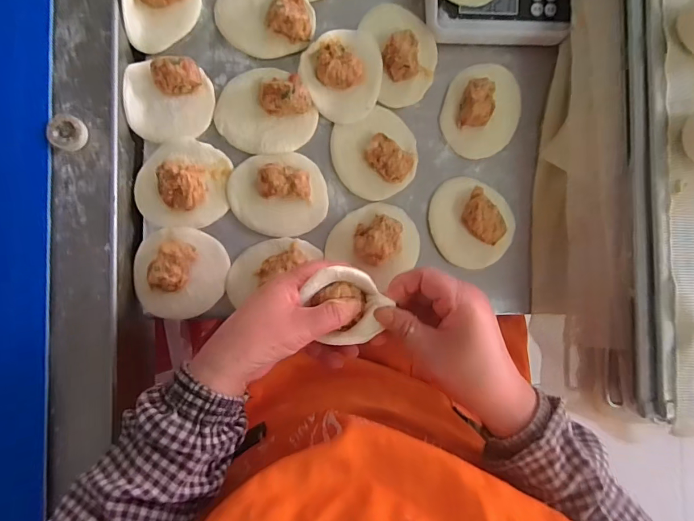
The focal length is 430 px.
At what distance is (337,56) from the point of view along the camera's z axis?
42.6 centimetres

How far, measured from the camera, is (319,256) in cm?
43.7

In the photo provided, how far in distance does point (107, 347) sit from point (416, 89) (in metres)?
0.39

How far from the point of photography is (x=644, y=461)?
1300 mm

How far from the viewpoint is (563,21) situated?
0.45m

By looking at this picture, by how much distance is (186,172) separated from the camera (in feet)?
1.33

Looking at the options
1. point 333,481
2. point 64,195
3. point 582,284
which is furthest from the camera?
point 582,284

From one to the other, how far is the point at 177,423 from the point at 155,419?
0.049ft

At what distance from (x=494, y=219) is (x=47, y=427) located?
447 mm

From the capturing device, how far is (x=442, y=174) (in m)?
0.46

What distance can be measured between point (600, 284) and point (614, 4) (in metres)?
0.27

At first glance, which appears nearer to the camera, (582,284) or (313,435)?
(313,435)

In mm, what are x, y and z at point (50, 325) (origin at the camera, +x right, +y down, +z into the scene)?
(-258, 57, 378)

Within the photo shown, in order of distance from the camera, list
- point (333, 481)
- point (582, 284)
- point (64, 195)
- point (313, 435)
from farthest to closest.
point (582, 284) > point (64, 195) > point (313, 435) > point (333, 481)

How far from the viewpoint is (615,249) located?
40.1cm

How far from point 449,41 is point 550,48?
0.11 metres

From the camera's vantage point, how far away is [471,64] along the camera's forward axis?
0.47 m

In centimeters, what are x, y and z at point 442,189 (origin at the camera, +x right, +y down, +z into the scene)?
(10.1, -7.5, 45.8)

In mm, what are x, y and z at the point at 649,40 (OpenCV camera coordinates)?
(260, -190, 374)

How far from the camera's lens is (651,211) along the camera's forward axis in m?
0.37

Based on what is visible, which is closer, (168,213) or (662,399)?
(662,399)

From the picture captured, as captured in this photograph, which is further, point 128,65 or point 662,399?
point 128,65

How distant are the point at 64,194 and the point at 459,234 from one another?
1.240 ft
